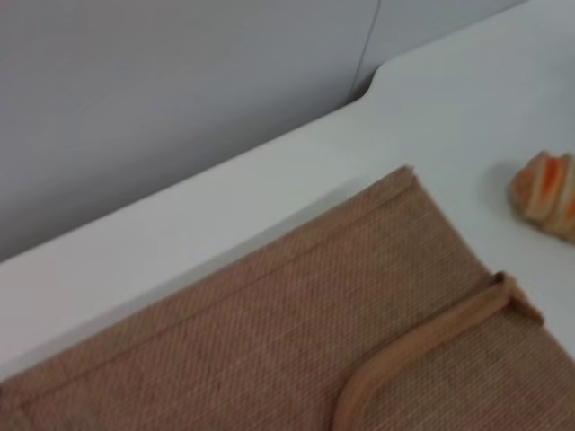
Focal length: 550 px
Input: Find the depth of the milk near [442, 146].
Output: I can't spot any milk.
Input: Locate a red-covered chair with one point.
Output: I don't see a red-covered chair.
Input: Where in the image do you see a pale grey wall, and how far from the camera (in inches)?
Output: [180, 90], 13.0 inches
